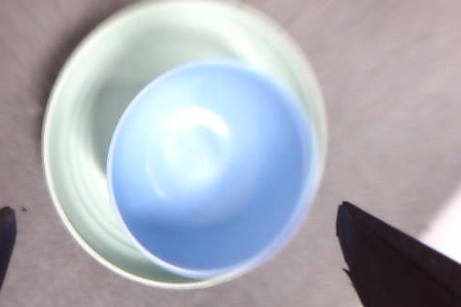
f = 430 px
Q1. Right or left: which way to slide the gripper toward the blue bowl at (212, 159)?
A1. right

Q2. How far into the scene is the blue bowl, counting from the camera?
A2. 329 mm

